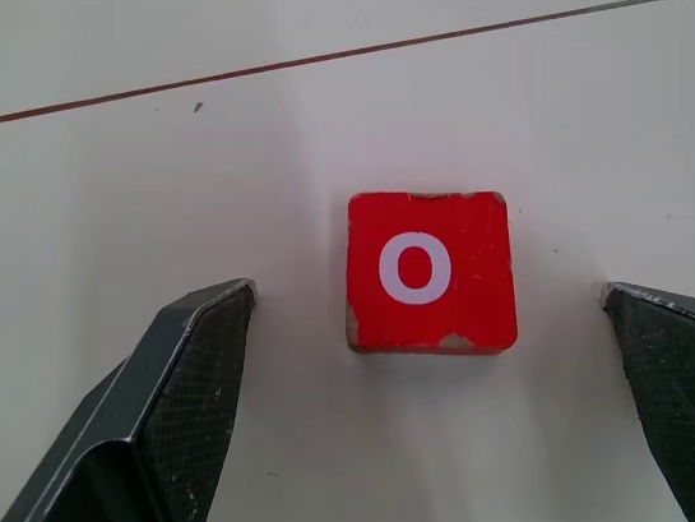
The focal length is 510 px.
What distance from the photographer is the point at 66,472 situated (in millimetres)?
54

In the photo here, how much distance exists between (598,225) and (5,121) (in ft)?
0.46

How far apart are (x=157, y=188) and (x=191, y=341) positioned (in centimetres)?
5.6

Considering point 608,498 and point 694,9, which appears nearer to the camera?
point 608,498

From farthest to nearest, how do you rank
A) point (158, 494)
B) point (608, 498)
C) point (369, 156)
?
point (369, 156) → point (608, 498) → point (158, 494)

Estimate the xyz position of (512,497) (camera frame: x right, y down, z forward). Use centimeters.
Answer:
(3.0, 4.3, 9.0)

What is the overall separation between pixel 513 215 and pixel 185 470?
3.19 inches

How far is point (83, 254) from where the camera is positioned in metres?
0.11

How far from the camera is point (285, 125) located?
11.9 cm

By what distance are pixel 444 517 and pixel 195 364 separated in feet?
0.18

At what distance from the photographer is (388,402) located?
0.10m

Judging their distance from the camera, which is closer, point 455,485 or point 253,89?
point 455,485

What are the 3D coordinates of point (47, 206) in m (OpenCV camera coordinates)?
(-0.068, -0.013, 0.112)

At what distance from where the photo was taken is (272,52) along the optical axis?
0.13 meters

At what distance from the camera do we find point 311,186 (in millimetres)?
113

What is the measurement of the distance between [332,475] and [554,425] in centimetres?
4.3

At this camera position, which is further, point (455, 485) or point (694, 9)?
point (694, 9)

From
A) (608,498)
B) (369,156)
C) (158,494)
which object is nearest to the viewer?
(158,494)

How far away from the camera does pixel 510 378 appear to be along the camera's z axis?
0.10 meters

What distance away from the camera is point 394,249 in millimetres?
97

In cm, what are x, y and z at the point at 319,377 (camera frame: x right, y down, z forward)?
(-0.5, 2.3, 9.8)

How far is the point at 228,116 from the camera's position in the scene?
12.1 centimetres
